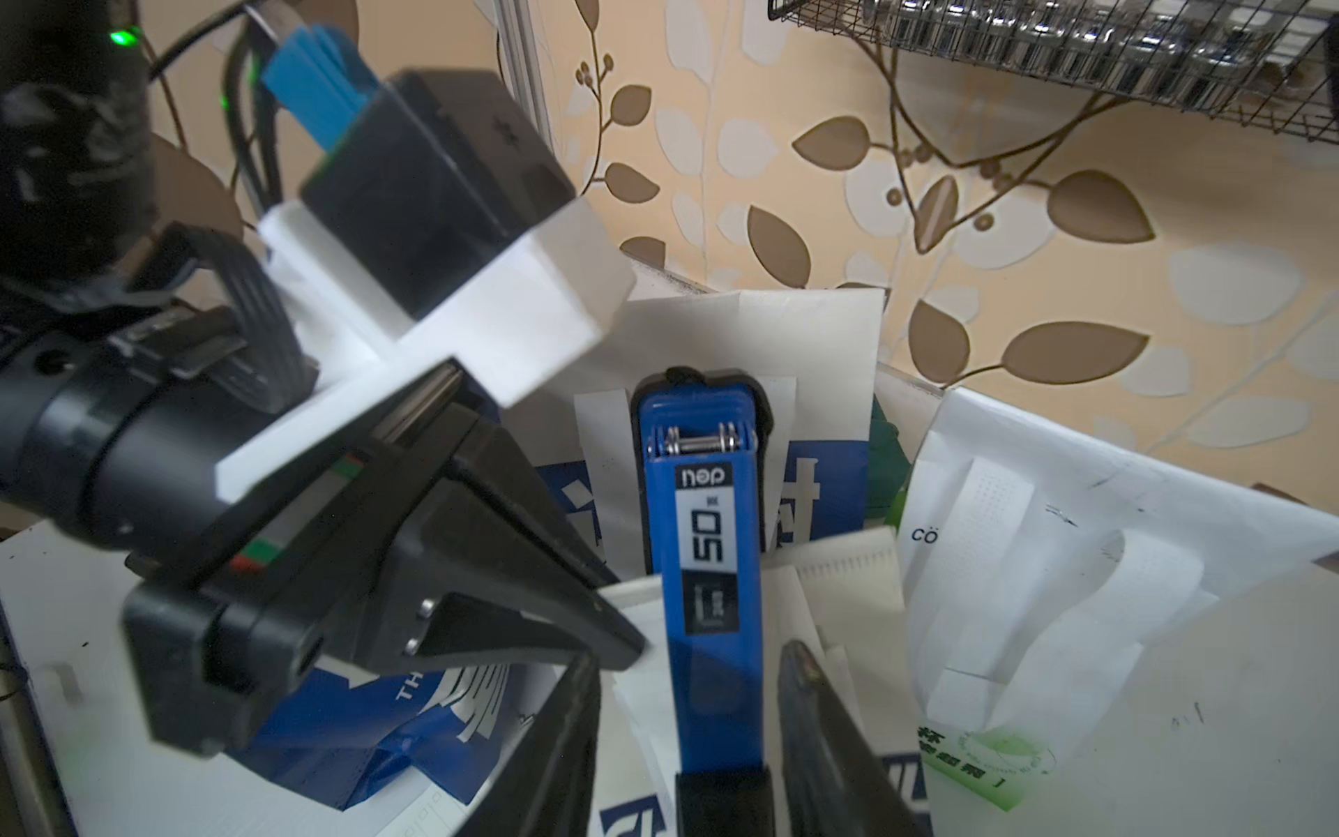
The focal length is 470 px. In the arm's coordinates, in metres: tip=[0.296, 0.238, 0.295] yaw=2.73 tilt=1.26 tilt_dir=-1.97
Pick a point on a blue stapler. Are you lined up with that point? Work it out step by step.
Blue stapler: at (713, 552)
Spot straight below the gripper: (684, 697)
Offset right in the picture ≈ 0.006 m
Offset up in the picture ≈ 0.020 m
Picture right, in the arm's axes = (cos(yaw), sin(yaw)) = (cos(2.73), sin(2.73)) = (-0.916, 0.400)
Picture up, in the arm's axes = (-sin(yaw), cos(yaw)) = (-0.400, -0.916)
Move = offset right · picture right + offset up · picture up = 0.006 · (-0.916, 0.400) + 0.020 · (-0.400, -0.916) = (-0.013, -0.016) m
Target = tip + move = (0.296, 0.238) + (-0.013, -0.016) = (0.283, 0.222) m
Length of the move = √((-0.013)² + (-0.016)²) = 0.021 m
Lined up (within 0.02 m)? 0.021 ≥ 0.02, so no
